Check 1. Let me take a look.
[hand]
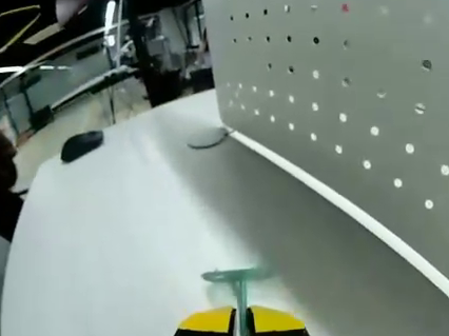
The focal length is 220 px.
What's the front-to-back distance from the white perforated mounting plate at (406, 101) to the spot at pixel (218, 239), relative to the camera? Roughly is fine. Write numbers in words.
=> Seven centimetres.
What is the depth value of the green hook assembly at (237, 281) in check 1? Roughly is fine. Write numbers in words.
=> Thirteen centimetres.
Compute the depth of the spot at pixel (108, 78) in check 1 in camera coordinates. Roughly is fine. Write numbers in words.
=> Fifty-seven centimetres.
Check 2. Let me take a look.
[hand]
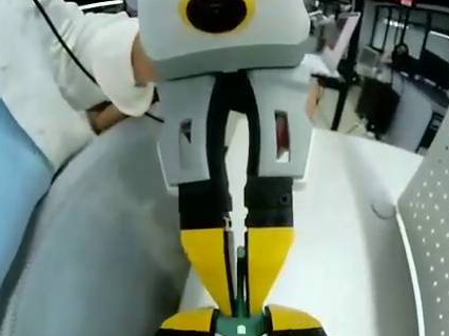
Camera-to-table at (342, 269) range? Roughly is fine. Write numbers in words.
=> Twenty-six centimetres.
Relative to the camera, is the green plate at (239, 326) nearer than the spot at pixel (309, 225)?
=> Yes.
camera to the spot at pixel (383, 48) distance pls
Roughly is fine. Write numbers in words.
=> Three hundred twenty-four centimetres.
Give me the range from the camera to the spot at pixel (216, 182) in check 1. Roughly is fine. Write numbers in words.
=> Twenty-two centimetres.
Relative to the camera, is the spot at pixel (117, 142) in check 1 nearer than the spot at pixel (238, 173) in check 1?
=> No.
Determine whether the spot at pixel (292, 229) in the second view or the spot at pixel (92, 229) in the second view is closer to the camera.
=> The spot at pixel (292, 229) in the second view.
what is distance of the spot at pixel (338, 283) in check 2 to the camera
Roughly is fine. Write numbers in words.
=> Twenty-five centimetres.
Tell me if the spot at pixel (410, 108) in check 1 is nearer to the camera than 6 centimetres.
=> No.
